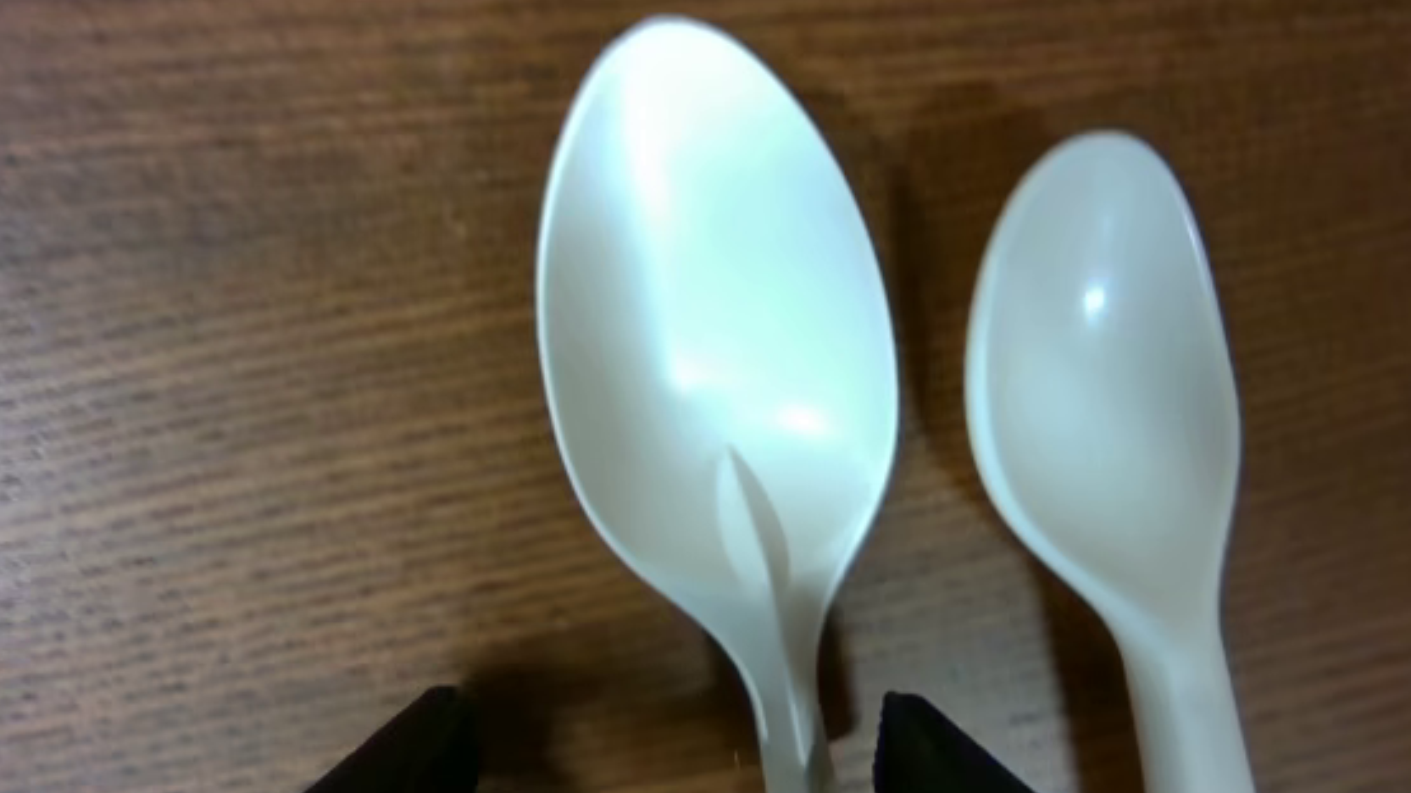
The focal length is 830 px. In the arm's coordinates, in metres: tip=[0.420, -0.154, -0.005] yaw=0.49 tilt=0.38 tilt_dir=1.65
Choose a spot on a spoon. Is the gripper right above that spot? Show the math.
Spoon: pixel (718, 352)
Spot straight below the gripper: (662, 702)
Error right in the image ≈ 0.004 m
Error up in the image ≈ 0.043 m
Image right, in the arm's axes = (cos(yaw), sin(yaw)) = (cos(0.49), sin(0.49)) = (0.882, 0.471)
Image up, in the arm's axes = (-sin(yaw), cos(yaw)) = (-0.471, 0.882)
Move = error right · image right + error up · image up = 0.004 · (0.882, 0.471) + 0.043 · (-0.471, 0.882) = (-0.017, 0.040) m
Goal = tip + move = (0.420, -0.154) + (-0.017, 0.040) = (0.403, -0.114) m
Length of the move = √((-0.017)² + 0.040²) = 0.043 m
Lined up (within 0.02 m)? 0.043 ≥ 0.02, so no
